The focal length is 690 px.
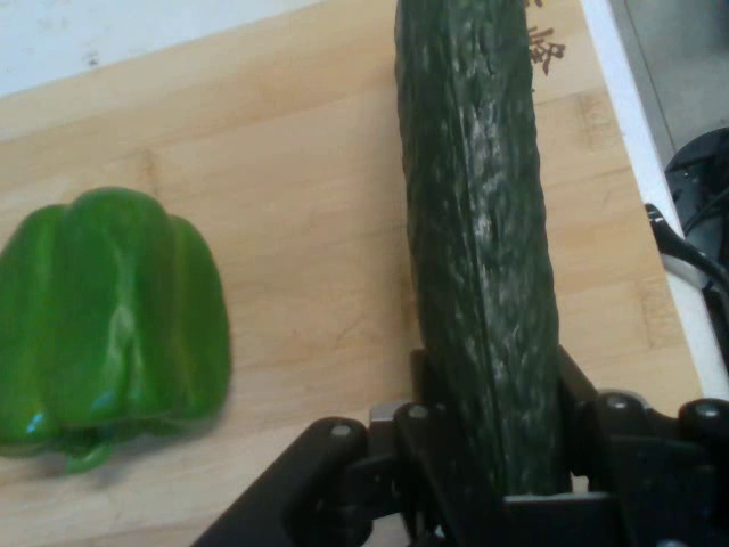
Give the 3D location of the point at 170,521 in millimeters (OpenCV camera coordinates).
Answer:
(-61, 78, 217)

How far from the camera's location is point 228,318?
0.748 feet

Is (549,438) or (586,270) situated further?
(586,270)

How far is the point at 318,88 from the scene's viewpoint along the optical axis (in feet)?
0.800

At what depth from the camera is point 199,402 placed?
0.202 meters

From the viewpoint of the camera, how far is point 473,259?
147mm

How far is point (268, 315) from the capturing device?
0.746 feet

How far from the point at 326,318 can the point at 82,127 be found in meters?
0.122

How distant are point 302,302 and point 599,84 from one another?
0.392ft

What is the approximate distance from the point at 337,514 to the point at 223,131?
161mm

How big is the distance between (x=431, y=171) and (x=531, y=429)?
0.059 m

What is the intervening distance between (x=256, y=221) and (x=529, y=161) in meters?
0.111

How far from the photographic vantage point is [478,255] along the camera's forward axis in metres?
0.147

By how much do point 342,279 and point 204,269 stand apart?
4.4 cm

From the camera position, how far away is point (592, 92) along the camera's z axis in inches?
8.82

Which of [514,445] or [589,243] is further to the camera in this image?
[589,243]

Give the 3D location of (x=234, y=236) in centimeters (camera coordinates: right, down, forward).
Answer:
(-4.5, -1.2, 23.7)

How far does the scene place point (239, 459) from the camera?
21.8 cm

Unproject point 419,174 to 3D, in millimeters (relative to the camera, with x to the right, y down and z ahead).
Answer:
(12, -22, 157)

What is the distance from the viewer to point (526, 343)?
0.477 ft
